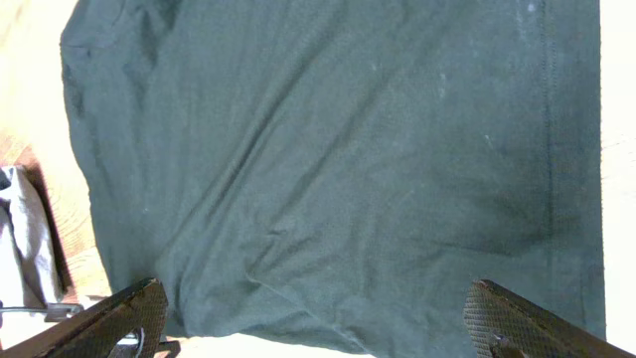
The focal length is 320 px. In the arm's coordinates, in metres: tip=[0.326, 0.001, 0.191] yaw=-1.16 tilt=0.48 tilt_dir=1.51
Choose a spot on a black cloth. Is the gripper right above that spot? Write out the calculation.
Black cloth: at (336, 149)
Spot straight below the gripper: (416, 173)
Gap right in the image ≈ -0.074 m
Gap up in the image ≈ 0.015 m
Image right, in the arm's axes = (cos(yaw), sin(yaw)) = (cos(-1.16), sin(-1.16)) = (0.399, -0.917)
Image up, in the arm's axes = (-sin(yaw), cos(yaw)) = (0.917, 0.399)
Move = gap right × image right + gap up × image up = -0.074 × (0.399, -0.917) + 0.015 × (0.917, 0.399) = (-0.016, 0.074) m
New position = tip + move = (0.326, 0.001) + (-0.016, 0.074) = (0.310, 0.075) m
Length of the move = √((-0.016)² + 0.074²) = 0.076 m
Lined up (within 0.02 m)? 0.076 ≥ 0.02, so no
